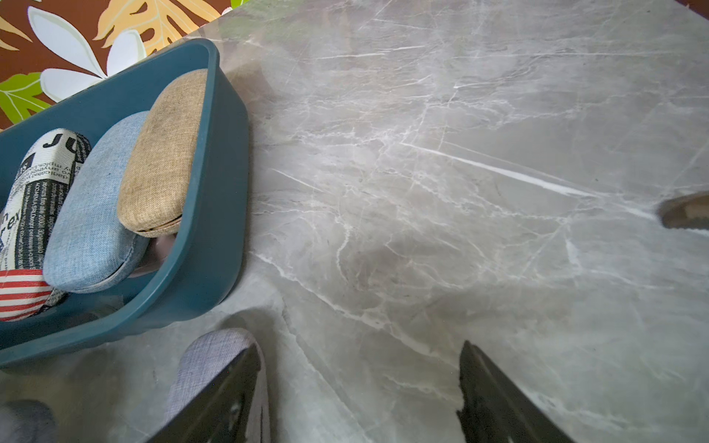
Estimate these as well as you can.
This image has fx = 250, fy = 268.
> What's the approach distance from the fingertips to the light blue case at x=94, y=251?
0.075 metres.
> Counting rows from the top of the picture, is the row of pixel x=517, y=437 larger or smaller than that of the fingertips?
Larger.
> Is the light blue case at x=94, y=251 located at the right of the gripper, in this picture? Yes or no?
No.
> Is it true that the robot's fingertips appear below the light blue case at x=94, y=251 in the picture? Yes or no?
Yes.
